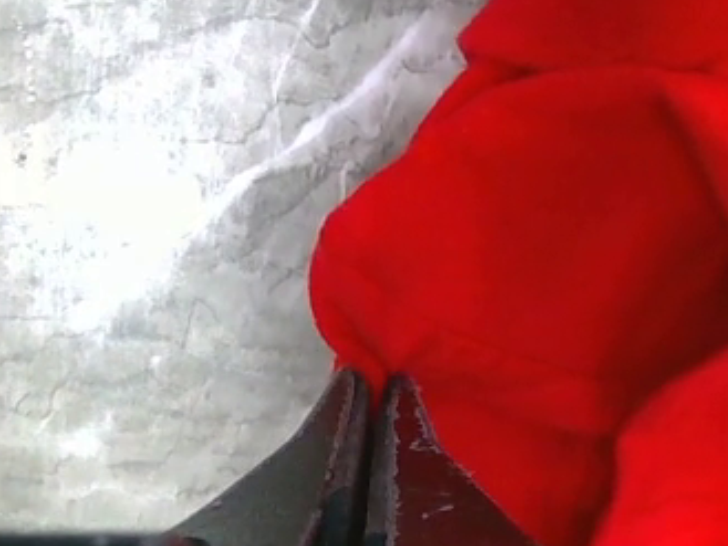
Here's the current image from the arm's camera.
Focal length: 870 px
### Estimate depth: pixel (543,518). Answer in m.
About 0.161 m.

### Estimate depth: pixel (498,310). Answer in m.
About 0.145 m.

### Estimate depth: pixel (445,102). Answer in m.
About 0.138 m.

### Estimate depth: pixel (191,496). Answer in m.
About 0.178 m.

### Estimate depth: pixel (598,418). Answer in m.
About 0.149 m.

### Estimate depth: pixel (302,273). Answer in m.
About 0.158 m.

